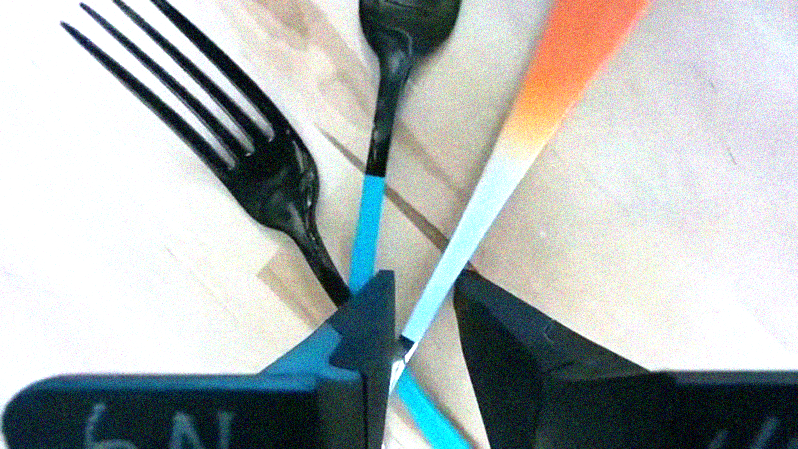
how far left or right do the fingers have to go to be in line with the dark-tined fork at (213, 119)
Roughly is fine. About 0.06 meters left, I think.
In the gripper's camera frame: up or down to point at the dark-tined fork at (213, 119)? Up in the wrist-cam view.
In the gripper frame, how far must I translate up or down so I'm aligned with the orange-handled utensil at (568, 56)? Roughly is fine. Looks like 0.06 meters up.
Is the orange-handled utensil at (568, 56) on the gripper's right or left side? Right, I think.
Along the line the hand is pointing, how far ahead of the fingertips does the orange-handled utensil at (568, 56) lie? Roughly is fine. Roughly 0.01 meters ahead of the tips.
